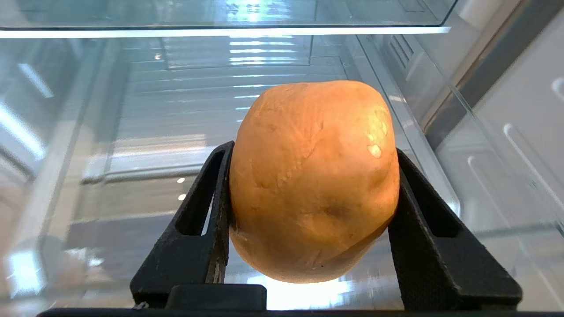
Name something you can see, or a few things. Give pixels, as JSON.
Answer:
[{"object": "drawer", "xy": [132, 132]}]

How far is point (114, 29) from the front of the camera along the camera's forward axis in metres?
0.264
